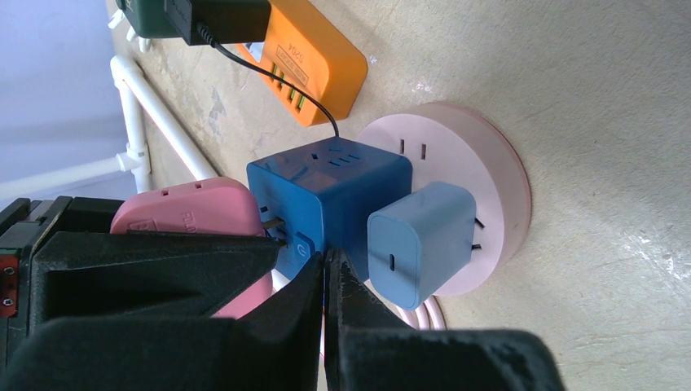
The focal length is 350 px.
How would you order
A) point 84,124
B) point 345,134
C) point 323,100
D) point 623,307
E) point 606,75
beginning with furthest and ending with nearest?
point 84,124 → point 345,134 → point 323,100 → point 623,307 → point 606,75

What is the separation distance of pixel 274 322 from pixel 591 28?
148 millimetres

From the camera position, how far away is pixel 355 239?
15.3 cm

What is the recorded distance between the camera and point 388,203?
0.538ft

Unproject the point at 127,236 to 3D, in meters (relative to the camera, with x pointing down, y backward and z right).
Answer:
(0.014, -0.124, -0.080)

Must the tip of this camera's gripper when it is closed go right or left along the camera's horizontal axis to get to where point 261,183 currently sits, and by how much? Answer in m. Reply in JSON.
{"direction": "left", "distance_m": 0.034}

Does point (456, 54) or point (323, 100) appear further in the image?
point (323, 100)

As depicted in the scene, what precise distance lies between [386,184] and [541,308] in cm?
10.5

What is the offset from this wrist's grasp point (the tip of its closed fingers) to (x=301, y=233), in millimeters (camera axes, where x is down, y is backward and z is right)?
(-9, -4, -14)

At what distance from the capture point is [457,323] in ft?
0.741

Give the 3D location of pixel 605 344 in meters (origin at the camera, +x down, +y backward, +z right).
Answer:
(0.069, -0.162, 0.119)

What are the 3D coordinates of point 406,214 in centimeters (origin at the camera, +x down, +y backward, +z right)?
(0.6, -13.6, 2.1)

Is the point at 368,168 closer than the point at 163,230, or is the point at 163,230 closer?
the point at 163,230

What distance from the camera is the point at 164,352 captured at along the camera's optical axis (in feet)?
0.104

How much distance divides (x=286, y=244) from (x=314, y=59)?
0.106 m

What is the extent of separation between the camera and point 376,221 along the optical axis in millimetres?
141

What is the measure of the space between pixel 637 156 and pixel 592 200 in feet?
0.078

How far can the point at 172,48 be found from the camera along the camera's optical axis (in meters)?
0.413

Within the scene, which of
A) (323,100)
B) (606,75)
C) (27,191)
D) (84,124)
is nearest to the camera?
(606,75)

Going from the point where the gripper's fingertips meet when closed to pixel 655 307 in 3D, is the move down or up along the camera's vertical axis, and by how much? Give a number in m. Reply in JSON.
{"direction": "down", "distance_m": 0.021}

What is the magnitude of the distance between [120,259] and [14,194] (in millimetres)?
619

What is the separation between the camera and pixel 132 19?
0.215 metres

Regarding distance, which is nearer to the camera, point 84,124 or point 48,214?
point 48,214

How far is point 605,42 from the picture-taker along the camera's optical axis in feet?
0.415

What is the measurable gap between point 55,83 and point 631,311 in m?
0.851

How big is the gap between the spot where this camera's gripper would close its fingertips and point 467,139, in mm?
77

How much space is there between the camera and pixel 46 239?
115mm
